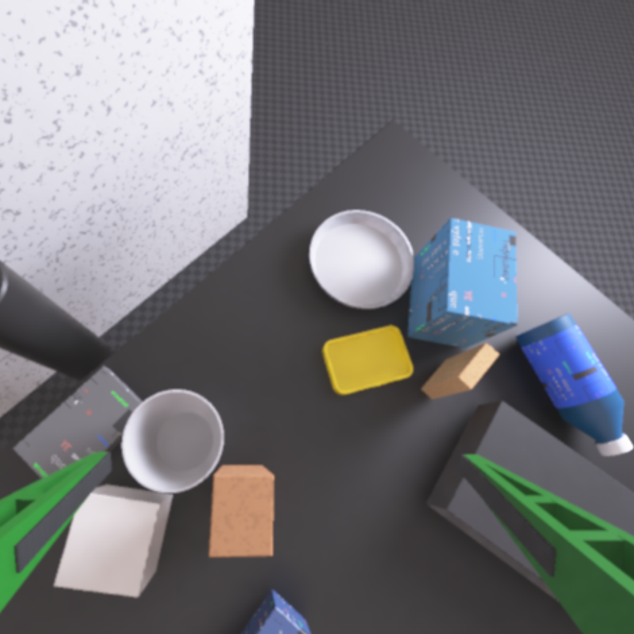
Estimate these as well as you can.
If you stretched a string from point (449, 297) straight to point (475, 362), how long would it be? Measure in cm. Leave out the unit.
7
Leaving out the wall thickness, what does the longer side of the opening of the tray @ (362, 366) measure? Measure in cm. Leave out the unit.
9
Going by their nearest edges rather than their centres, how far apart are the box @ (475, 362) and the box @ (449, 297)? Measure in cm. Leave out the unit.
2
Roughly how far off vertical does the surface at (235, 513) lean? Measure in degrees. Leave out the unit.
90
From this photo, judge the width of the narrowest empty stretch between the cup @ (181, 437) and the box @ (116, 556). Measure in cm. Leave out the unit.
1
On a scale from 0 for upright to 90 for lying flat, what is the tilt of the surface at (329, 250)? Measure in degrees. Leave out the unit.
90
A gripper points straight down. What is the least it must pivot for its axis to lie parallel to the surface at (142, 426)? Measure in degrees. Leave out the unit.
9
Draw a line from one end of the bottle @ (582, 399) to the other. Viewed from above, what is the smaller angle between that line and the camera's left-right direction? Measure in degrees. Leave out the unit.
66
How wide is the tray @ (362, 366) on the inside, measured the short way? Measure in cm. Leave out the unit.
6
